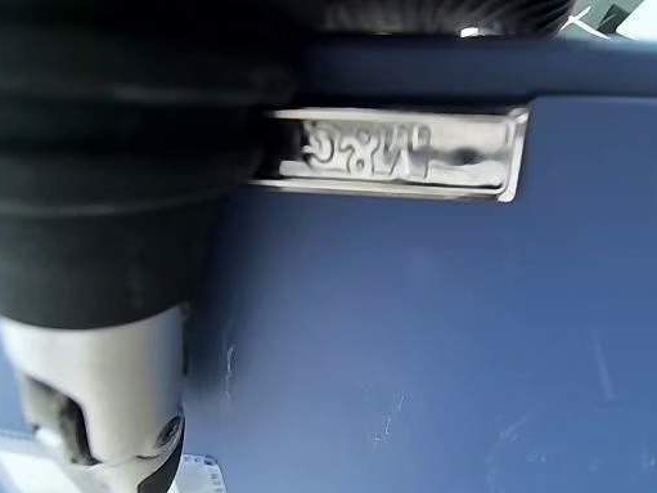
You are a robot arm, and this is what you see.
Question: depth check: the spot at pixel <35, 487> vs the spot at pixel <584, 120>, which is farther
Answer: spot at pixel <35, 487>

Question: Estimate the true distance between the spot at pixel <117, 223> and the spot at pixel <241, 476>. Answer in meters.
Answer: 0.107

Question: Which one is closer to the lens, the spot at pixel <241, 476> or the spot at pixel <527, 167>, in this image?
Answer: spot at pixel <527, 167>

